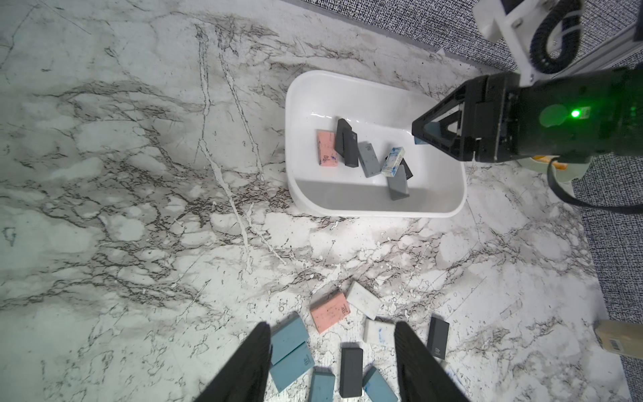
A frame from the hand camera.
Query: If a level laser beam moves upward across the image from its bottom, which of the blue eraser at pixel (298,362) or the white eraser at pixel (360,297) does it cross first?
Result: the blue eraser
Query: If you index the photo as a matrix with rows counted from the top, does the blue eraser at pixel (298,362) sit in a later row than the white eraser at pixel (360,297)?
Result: yes
